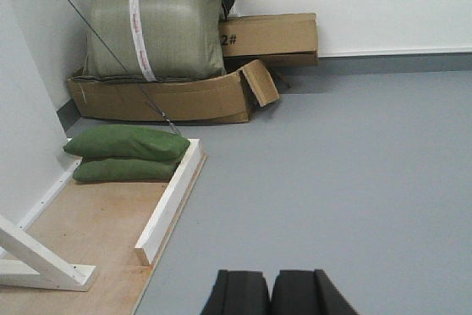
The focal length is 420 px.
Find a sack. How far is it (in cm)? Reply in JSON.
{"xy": [161, 38], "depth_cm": 186.5}
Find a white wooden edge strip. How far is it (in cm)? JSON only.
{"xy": [150, 239], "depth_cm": 135.1}
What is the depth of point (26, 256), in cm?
122.2
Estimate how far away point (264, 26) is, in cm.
211.1
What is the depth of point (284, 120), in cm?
208.7
